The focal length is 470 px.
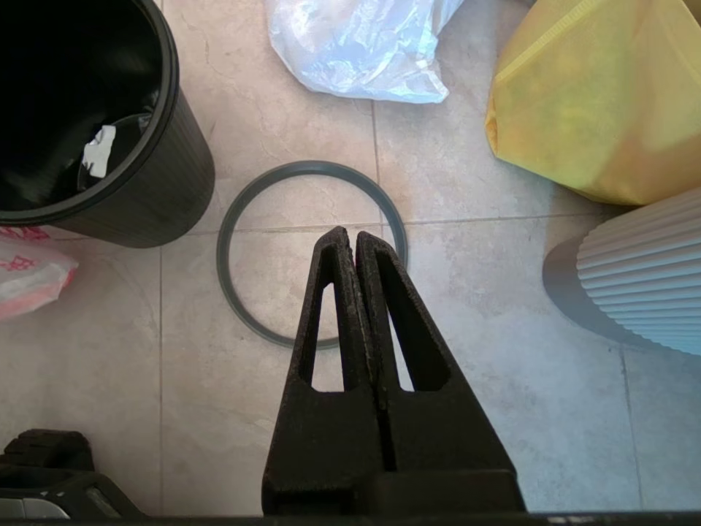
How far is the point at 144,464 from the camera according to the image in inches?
22.99

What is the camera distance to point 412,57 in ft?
1.911

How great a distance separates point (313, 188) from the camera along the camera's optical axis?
0.643 metres

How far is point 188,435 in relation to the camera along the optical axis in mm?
592

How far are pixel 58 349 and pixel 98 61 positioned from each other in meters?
0.375

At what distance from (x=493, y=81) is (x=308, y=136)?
25.6 cm

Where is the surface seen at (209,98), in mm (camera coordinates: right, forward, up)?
(-202, 652, 235)

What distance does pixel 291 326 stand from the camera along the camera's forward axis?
62.1 centimetres

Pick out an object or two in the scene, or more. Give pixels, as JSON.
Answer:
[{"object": "ring", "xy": [242, 292]}]

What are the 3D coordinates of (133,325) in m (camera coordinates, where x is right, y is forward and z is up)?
(-0.293, 0.608, -0.084)

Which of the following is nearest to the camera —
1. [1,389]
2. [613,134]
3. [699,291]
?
[699,291]

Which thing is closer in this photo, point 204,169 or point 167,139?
point 167,139

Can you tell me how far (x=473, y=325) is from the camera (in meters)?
0.629

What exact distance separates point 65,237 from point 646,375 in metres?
0.802

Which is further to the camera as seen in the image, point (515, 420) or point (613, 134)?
point (515, 420)

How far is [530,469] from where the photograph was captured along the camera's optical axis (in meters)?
0.609

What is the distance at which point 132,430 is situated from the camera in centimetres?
58.9

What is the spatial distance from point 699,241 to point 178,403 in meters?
0.581
